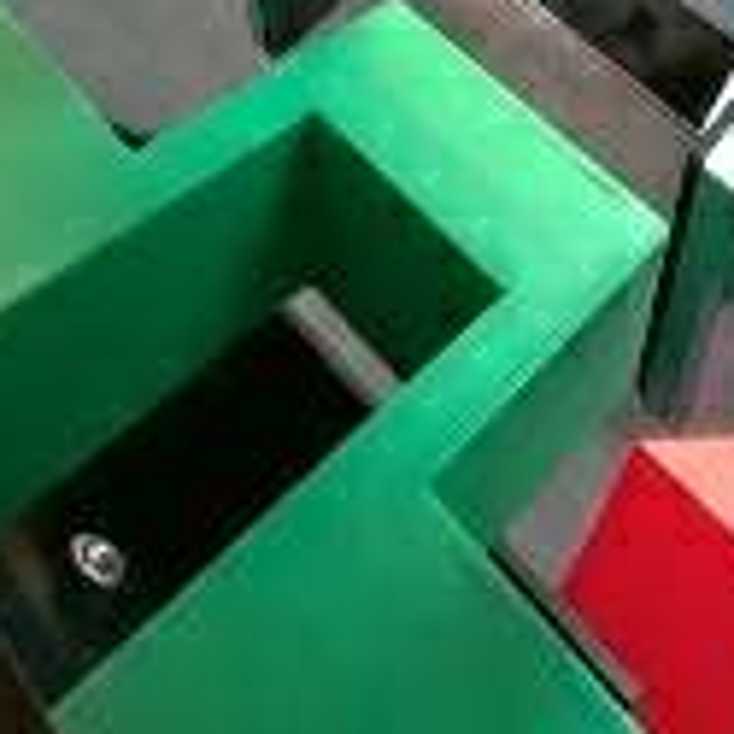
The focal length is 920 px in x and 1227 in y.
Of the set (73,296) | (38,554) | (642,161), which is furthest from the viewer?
(642,161)

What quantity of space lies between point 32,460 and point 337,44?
0.07 meters

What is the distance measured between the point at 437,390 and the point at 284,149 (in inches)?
1.80

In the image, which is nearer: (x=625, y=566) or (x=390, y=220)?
(x=390, y=220)

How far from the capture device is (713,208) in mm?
105

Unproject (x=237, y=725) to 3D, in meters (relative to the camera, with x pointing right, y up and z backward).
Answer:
(-0.013, -0.028, -0.097)

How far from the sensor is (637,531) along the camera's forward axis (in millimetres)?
254

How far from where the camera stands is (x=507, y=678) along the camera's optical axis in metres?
0.10

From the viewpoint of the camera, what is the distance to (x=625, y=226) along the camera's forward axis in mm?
141

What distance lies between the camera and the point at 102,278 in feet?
0.44

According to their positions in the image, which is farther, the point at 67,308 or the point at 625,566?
the point at 625,566

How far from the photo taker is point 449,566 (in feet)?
0.35

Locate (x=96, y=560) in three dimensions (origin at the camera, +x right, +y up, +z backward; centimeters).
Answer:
(-4.3, -2.3, -15.0)

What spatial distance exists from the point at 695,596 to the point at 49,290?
7.28 inches

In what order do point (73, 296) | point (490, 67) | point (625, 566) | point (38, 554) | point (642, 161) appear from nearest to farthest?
point (73, 296)
point (38, 554)
point (625, 566)
point (642, 161)
point (490, 67)

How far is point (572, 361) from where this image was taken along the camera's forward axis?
13.1cm

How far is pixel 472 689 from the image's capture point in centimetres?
9.9

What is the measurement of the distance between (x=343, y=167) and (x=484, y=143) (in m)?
0.02

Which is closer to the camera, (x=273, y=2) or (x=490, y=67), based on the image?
(x=273, y=2)

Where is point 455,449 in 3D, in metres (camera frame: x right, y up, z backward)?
(0.011, -0.008, -0.116)

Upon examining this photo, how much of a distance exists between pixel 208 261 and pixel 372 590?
0.06 m

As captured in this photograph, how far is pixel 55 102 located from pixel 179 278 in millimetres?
28

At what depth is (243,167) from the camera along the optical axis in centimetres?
14.4
